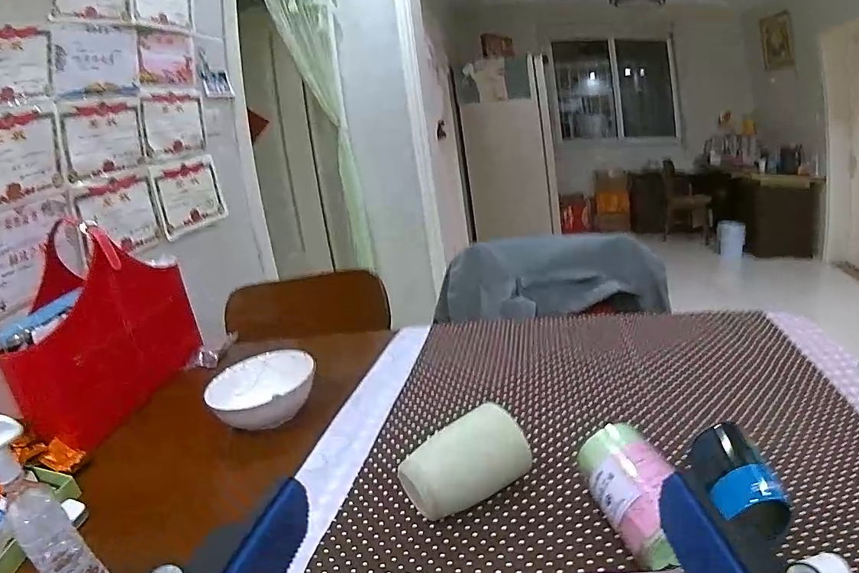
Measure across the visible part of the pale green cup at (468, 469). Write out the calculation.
Actual size ≈ 7.5 cm
Edges: (443, 428), (487, 499)
Apparent size = √((487 - 443)² + (499 - 428)²) = 84 px
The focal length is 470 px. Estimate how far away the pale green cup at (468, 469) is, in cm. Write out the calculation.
Depth = focal length · actual size / apparent size = 470 · 7.5 / 84 = 42.0 cm
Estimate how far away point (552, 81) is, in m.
4.384
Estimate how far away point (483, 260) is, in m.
1.038
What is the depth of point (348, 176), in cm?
218.7
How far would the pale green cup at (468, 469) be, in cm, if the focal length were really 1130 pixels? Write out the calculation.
Depth = focal length · actual size / apparent size = 1130 · 7.5 / 84 = 100.9 cm
